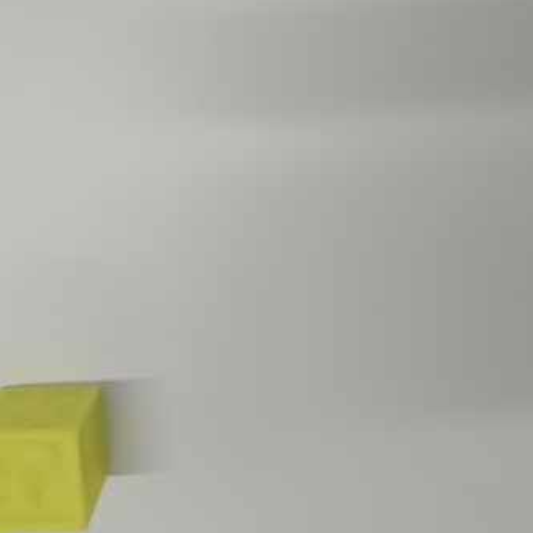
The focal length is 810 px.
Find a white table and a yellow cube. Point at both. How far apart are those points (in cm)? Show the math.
White table: pixel (385, 200), depth ≈ 41.2 cm
Yellow cube: pixel (36, 459), depth ≈ 39.2 cm
Offset across the image ≈ 21.2 cm
Depth offset = 41.2 − 39.2 = 2.0 cm
Distance = √(offset across the image² + depth offset²) = √(21.2² + 2.0²) = 21.3 cm
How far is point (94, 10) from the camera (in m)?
0.392
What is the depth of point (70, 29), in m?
0.394
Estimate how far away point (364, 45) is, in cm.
39.5
